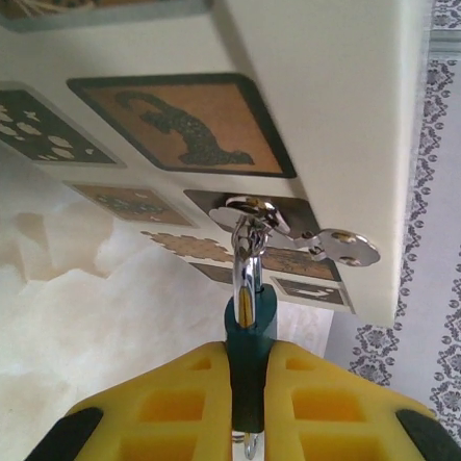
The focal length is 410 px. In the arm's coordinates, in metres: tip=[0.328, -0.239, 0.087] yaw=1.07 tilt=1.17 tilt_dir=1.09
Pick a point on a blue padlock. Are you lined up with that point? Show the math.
Blue padlock: at (250, 340)
Going straight down, the gripper lands at: (22, 292)
Gap right in the image: about -0.007 m, after correcting for the viewing angle (in raw pixels, the point is right of the landing spot)
Gap up in the image: about 0.015 m, after correcting for the viewing angle (in raw pixels, the point is below the landing spot)
Image right, in the arm's axes = (cos(yaw), sin(yaw)) = (cos(1.07), sin(1.07)) = (0.480, 0.877)
Image up, in the arm's axes = (-sin(yaw), cos(yaw)) = (-0.877, 0.480)
Move = gap right * image right + gap up * image up = -0.007 * (0.480, 0.877) + 0.015 * (-0.877, 0.480) = (-0.017, 0.001) m
New position = tip + move = (0.328, -0.239) + (-0.017, 0.001) = (0.311, -0.238) m
Distance to move = sqrt((-0.017)^2 + 0.001^2) = 0.017 m
Lined up (within 0.02 m)? 0.017 < 0.02, so yes
